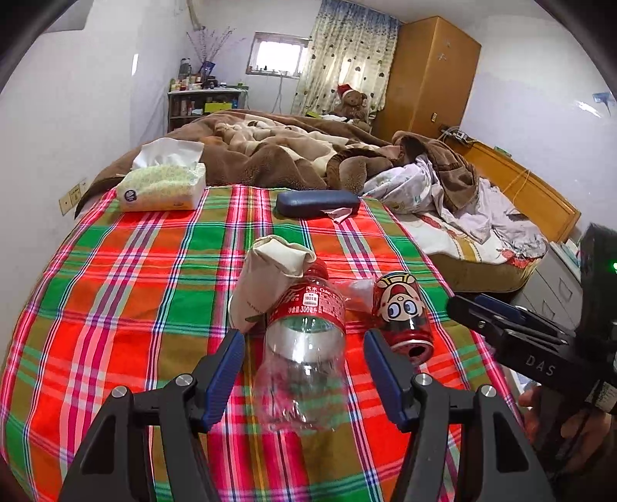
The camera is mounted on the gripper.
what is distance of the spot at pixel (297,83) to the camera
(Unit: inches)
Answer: approx. 75.2 in
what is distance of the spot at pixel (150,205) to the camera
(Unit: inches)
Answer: approx. 11.3 in
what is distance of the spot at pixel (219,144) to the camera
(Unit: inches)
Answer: approx. 24.8 in
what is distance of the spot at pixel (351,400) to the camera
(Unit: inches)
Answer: approx. 6.5 in
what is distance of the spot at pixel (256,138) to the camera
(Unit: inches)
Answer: approx. 30.1 in
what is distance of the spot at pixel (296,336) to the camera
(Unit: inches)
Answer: approx. 5.6 in
